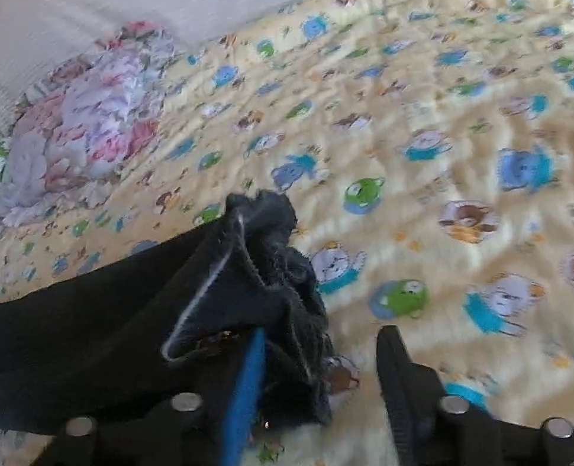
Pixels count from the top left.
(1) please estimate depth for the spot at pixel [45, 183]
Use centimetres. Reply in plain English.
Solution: The estimated depth of the spot at pixel [45, 183] from the camera is 46.8 cm.
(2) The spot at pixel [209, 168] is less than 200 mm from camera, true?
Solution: No.
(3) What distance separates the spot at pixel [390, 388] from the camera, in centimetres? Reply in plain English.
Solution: The camera sees the spot at pixel [390, 388] at a depth of 8.9 cm.
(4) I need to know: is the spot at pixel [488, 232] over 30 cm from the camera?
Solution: No.
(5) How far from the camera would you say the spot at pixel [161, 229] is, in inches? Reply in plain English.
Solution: From the viewpoint of this photo, the spot at pixel [161, 229] is 11.0 in away.
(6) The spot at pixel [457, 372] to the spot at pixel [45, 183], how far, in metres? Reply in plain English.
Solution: The Euclidean distance from the spot at pixel [457, 372] to the spot at pixel [45, 183] measures 0.574 m.
